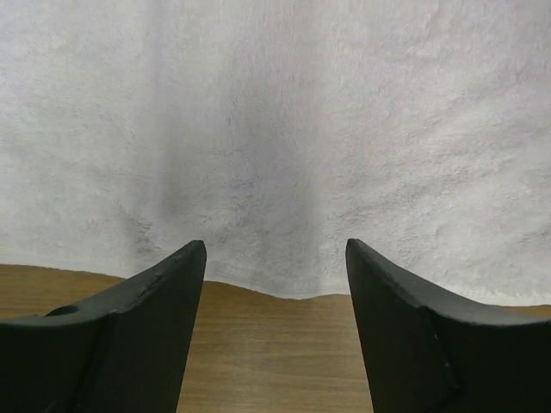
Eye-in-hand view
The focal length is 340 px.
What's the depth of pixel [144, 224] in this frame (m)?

That's 0.184 m.

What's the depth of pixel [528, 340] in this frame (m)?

That's 0.045 m.

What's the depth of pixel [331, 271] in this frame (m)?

That's 0.186 m.

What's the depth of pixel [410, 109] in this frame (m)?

That's 0.179 m.

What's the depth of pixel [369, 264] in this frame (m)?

That's 0.114 m.

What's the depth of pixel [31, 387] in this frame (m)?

That's 0.051 m.

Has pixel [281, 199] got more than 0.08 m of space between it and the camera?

yep

